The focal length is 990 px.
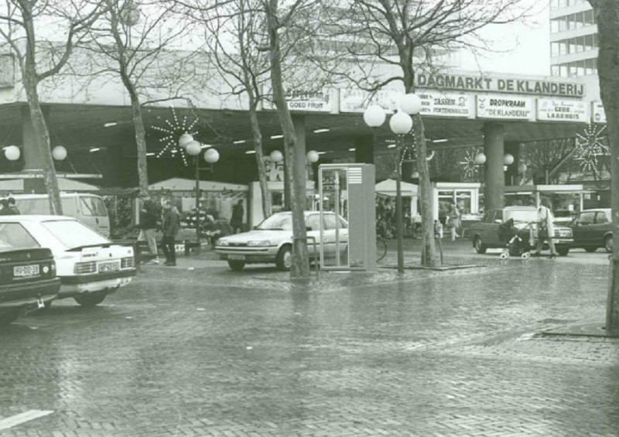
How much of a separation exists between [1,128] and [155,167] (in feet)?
55.5

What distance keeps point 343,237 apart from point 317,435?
17.3 metres

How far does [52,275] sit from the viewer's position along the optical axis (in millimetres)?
13312

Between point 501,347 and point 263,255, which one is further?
point 263,255

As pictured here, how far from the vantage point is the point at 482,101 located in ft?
127

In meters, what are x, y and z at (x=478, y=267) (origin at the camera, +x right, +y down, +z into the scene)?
(4.12, 1.19, 24.03)

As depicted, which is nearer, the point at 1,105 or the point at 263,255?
the point at 263,255

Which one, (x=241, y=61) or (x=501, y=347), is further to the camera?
(x=241, y=61)

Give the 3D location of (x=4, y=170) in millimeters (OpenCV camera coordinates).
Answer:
(-15984, -2512, 51688)

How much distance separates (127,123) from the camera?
130 feet

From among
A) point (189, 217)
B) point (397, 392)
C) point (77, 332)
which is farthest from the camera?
point (189, 217)

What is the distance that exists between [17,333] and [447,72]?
27.3m

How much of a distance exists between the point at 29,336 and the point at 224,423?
6158 millimetres

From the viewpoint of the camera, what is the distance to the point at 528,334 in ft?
38.7

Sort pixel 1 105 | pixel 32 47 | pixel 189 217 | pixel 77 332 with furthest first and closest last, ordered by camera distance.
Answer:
pixel 189 217 > pixel 1 105 > pixel 32 47 > pixel 77 332

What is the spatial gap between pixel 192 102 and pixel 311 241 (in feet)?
33.3

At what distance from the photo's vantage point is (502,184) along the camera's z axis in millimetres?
41500

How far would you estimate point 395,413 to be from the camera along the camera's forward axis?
721 centimetres

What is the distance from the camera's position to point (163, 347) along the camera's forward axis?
1098 centimetres

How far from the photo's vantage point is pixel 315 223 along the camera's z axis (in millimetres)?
24703

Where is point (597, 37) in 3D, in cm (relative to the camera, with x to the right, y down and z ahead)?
(322, -202, 1102)

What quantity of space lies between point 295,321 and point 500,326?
108 inches

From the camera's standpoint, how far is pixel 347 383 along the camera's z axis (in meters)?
8.57
